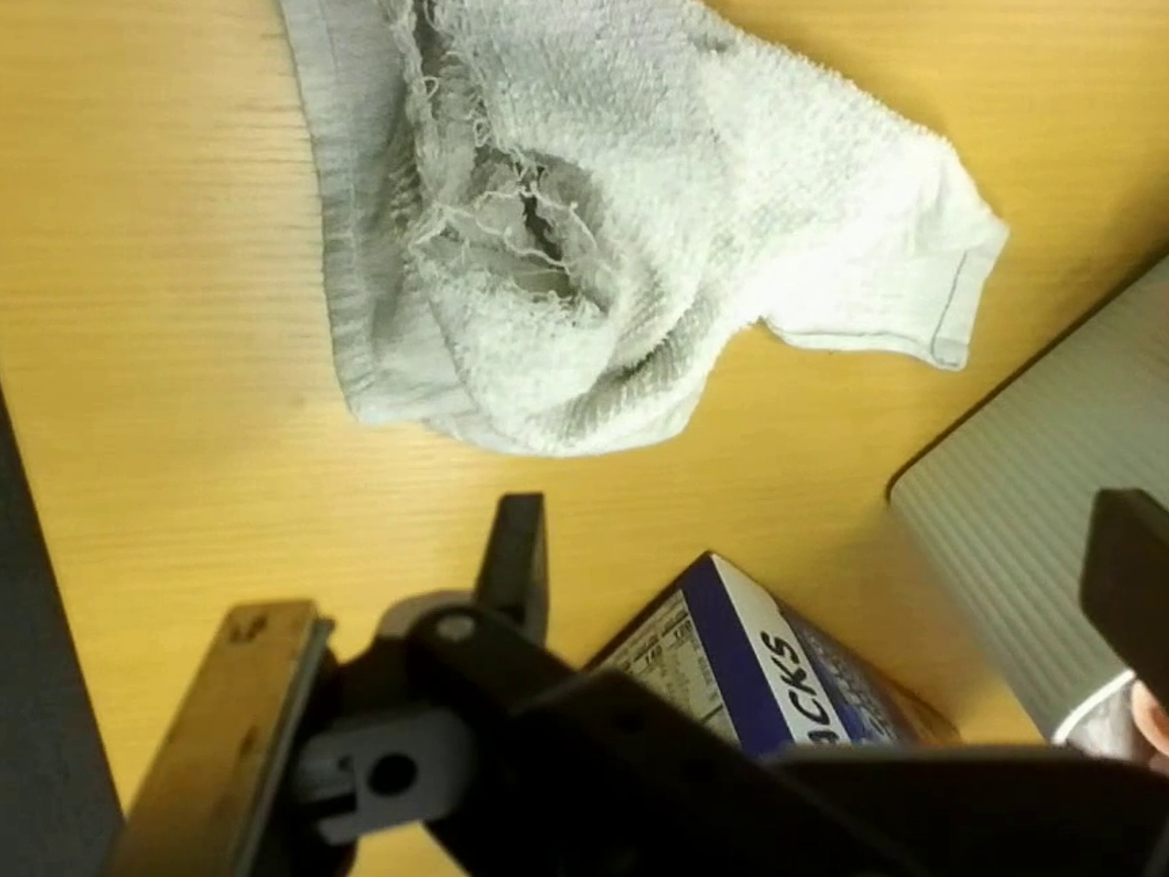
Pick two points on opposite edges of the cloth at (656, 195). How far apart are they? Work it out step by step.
Actual size: about 25.0 cm
Edge pixels: (321, 195), (978, 195)
Size in pixels = 978 - 321 = 657 px
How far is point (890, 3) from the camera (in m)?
0.372
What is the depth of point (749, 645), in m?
0.425
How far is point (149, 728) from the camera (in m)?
0.467
